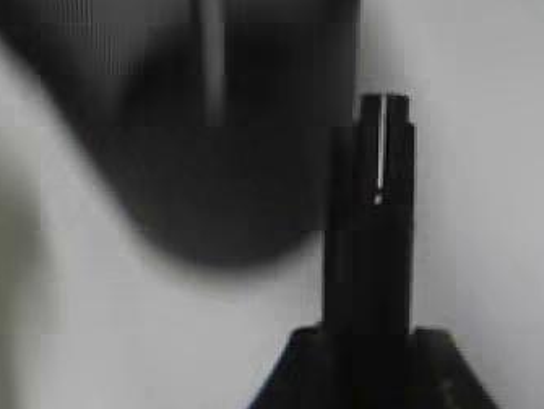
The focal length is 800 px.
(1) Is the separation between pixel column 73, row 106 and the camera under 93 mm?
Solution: no
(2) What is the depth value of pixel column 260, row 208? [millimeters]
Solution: 192 mm
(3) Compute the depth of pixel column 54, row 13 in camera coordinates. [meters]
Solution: 0.180 m
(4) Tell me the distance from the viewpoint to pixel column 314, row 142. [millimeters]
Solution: 182 mm
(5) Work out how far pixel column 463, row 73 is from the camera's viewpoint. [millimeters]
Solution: 271 mm
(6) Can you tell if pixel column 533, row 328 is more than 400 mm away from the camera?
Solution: no
